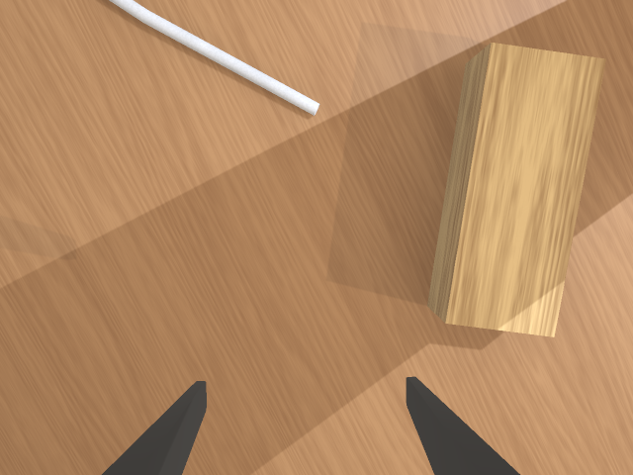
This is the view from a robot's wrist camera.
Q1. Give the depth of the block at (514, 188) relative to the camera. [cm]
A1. The block at (514, 188) sits about 18.8 centimeters away.

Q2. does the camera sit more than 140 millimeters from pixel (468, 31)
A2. yes

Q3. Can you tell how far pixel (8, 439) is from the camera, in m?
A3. Somewhere near 0.227 meters.

